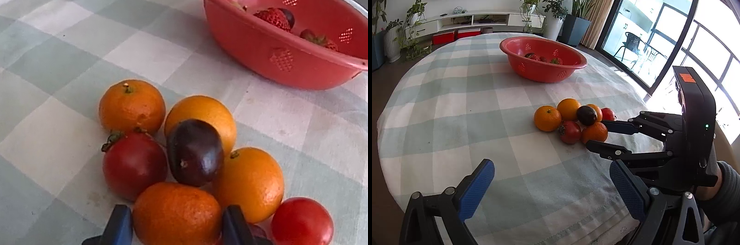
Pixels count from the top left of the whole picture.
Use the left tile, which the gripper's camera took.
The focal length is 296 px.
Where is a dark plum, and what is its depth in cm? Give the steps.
Location: (194, 152)
Edges: (189, 119), (201, 187)
Size in pixels = √((201 - 189)² + (187 - 119)²) = 69 px
Physical size ≈ 2.9 cm
Depth = focal length × physical size / size in pixels = 296 × 2.9 / 69 = 12.4 cm
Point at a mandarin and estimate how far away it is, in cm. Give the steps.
Location: (131, 107)
Edges: (99, 107), (165, 106)
Size in pixels = √((165 - 99)² + (107 - 106)²) = 66 px
Physical size ≈ 3.7 cm
Depth = focal length × physical size / size in pixels = 296 × 3.7 / 66 = 16.6 cm
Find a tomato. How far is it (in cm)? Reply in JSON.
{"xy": [134, 165], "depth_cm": 13.4}
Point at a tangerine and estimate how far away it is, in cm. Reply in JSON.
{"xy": [177, 219], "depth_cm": 10.9}
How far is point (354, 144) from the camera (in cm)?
19.7
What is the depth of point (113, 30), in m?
0.24
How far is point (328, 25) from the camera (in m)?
0.27
